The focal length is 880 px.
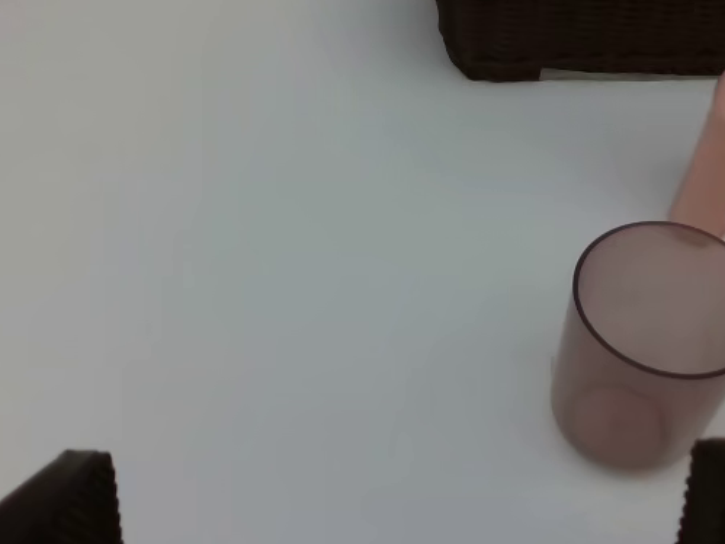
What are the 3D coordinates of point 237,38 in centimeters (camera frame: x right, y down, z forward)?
(-8.3, -15.5, 58.3)

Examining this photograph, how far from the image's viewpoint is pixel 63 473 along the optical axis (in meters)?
0.104

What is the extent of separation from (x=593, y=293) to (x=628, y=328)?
0.131 feet

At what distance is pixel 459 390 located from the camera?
0.412 meters

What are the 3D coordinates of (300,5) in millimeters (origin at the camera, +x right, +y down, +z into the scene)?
(-43, -183, 603)

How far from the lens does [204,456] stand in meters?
0.397

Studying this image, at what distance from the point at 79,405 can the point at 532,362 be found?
0.213m

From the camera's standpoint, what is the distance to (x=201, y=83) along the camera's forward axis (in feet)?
1.824

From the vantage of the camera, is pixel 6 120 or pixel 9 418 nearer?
pixel 9 418

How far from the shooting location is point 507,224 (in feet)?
1.557

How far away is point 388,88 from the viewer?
547mm

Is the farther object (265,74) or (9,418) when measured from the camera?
(265,74)

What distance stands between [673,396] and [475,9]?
0.264m

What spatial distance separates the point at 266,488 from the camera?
38.6cm

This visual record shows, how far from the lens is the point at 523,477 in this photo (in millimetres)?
385

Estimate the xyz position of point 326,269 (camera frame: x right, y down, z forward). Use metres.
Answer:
(-0.019, -0.001, 0.459)

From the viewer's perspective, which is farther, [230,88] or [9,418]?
[230,88]

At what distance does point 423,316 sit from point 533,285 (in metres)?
0.059

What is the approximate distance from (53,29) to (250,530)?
1.265 ft

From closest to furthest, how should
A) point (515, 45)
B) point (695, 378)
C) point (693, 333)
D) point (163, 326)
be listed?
point (695, 378) → point (693, 333) → point (163, 326) → point (515, 45)

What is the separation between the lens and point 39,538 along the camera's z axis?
0.306 feet

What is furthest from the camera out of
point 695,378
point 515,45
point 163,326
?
point 515,45

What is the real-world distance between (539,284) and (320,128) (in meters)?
0.167
